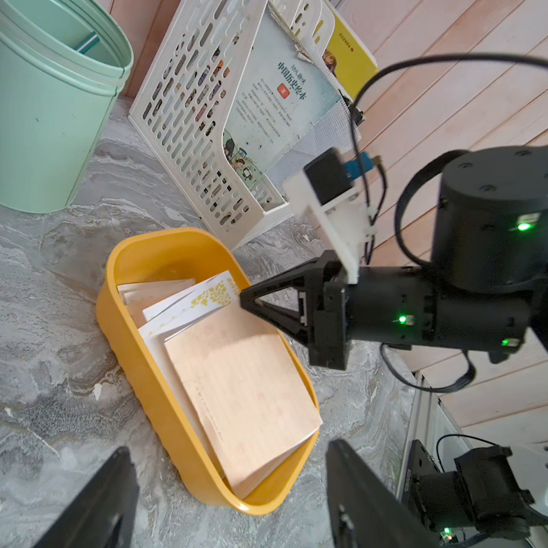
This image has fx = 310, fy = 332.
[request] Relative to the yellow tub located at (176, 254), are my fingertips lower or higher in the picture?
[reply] Lower
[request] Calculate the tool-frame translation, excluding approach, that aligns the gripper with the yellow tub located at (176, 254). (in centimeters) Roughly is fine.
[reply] Left 6 centimeters, then down 4 centimeters
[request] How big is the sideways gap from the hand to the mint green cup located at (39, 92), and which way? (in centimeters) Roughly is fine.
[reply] Left 13 centimeters
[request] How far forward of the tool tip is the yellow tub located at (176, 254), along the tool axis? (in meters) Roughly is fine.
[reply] 0.24 meters
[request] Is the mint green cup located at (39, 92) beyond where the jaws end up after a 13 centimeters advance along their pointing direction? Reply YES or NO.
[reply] YES
